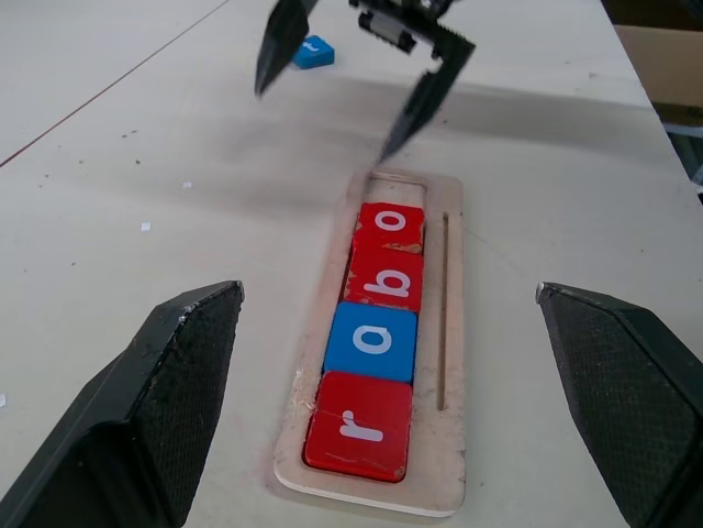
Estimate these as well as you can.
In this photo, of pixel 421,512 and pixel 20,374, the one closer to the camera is pixel 421,512.
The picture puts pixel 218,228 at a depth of 21.2 centimeters.
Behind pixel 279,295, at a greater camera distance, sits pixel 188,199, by 3.8 centimeters.
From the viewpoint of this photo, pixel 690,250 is 21.9 centimeters away.
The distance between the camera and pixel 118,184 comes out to 23.1 centimeters.
